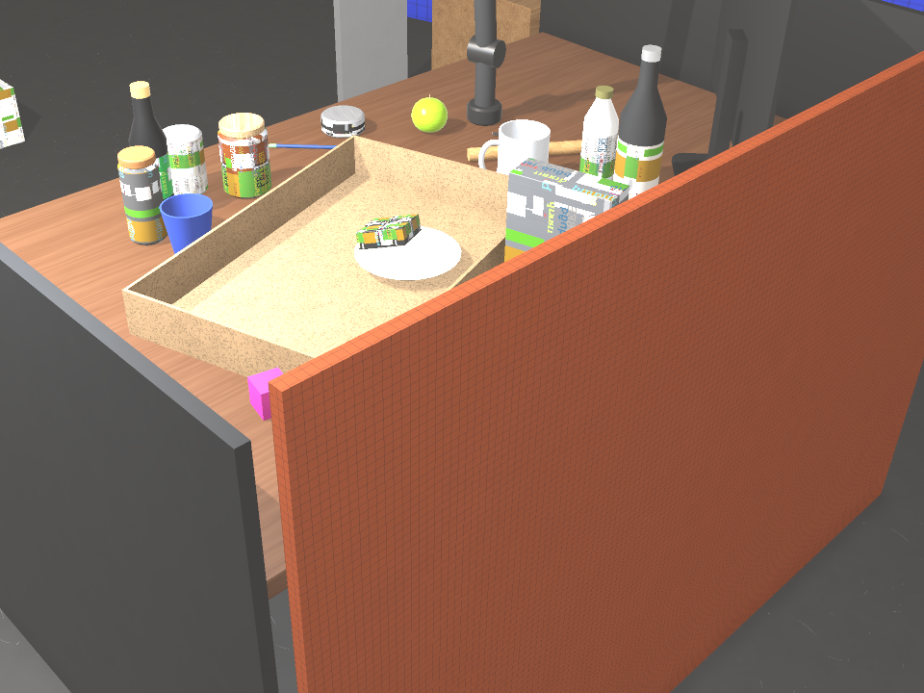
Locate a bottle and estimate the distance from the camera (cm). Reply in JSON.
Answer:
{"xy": [642, 129], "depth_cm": 182.8}

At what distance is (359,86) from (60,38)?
160.4 cm

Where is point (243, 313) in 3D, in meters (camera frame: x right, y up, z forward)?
(-0.326, 0.049, 1.686)

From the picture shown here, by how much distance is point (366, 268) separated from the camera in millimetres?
1758

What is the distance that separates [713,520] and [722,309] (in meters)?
0.470

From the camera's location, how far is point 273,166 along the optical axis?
2088mm

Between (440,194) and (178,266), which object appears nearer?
(178,266)

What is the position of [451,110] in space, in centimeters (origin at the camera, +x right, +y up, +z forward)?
(-2.1, 48.3, 231.6)

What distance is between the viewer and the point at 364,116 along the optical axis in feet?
7.238

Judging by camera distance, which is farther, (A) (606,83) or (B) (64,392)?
(A) (606,83)

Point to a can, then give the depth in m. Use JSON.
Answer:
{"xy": [343, 121], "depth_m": 2.175}

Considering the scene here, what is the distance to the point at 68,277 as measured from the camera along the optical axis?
5.779ft

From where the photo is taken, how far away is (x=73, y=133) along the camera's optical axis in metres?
3.992

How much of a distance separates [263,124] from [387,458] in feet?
3.181

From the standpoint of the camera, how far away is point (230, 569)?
124.5 cm

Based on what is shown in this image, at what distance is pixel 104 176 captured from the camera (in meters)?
3.727

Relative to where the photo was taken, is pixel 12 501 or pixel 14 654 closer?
pixel 12 501

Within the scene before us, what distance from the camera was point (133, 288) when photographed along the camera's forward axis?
5.284 ft

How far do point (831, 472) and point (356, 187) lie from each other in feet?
3.508
